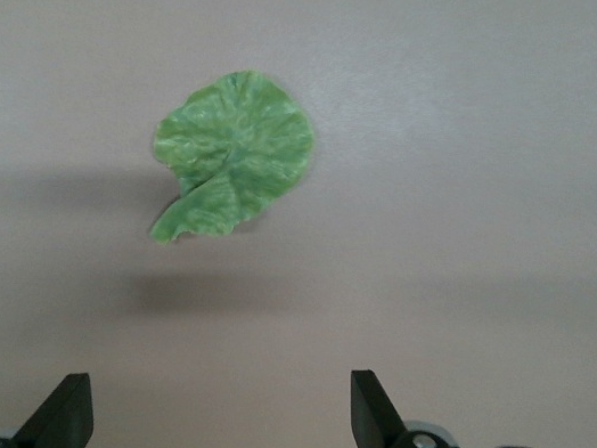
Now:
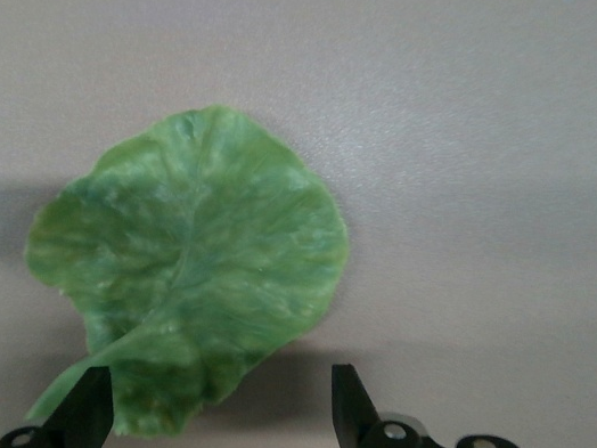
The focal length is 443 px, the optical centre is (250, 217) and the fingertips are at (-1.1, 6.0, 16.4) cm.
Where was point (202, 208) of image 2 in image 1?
[240, 122]
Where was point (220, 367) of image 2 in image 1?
[249, 204]
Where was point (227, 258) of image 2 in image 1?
[253, 148]
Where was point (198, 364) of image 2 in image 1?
[238, 202]
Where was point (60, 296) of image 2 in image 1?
[168, 168]
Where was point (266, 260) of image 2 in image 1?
[272, 150]
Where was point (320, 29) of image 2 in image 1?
[302, 29]
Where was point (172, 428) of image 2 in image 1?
[224, 232]
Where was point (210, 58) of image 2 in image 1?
[244, 44]
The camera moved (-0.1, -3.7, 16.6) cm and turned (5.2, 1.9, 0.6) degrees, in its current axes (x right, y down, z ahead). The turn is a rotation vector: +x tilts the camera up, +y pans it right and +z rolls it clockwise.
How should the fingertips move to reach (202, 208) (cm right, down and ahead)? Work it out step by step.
Match in image 1: (240, 122)
Lens distortion: small
Corrected for the turn = (240, 122) rotated by (-5.2, -1.9, -0.6) degrees = (225, 163)
Parallax in y = 163 - 208 = -45 px
Pixels from centre = 163 - 217 = -54 px
Depth = (focal length * move down - pixels from centre * move ahead) / parallax = (443 * (-3.7) - (-54) * 16.6) / (-45) = (-1639.1 - (-896.4)) / (-45) = -742.7 / (-45) = 16.5 cm
Right of the camera = (x - centre x) * depth / focal length = (202 - 250) * 16.5 / 443 = -1.8 cm
Down from the camera = (y - centre y) * depth / focal length = (208 - 217) * 16.5 / 443 = -0.3 cm
From the fingertips = (right, down, depth) - fingertips = (-1.8, -0.3, 16.5) - (-1.1, 6.0, 16.4) = (-0.7, -6.3, 0.1) cm
Is that point where the fingertips would close? no
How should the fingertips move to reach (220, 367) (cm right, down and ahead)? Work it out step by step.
Match in image 1: (249, 204)
Lens distortion: small
Corrected for the turn = (249, 204) rotated by (-5.2, -1.9, -0.6) degrees = (234, 244)
Parallax in y = 244 - 367 = -123 px
Pixels from centre = 244 - 217 = 27 px
Depth = (focal length * move down - pixels from centre * move ahead) / parallax = (443 * (-3.7) - 27 * 16.6) / (-123) = (-1639.1 - 448.2) / (-123) = -2087.3 / (-123) = 17.0 cm
Right of the camera = (x - centre x) * depth / focal length = (220 - 250) * 17.0 / 443 = -1.2 cm
Down from the camera = (y - centre y) * depth / focal length = (367 - 217) * 17.0 / 443 = 5.8 cm
From the fingertips = (right, down, depth) - fingertips = (-1.2, 5.8, 17.0) - (-1.1, 6.0, 16.4) = (-0.1, -0.2, 0.6) cm
Is that point where the fingertips would close? maybe
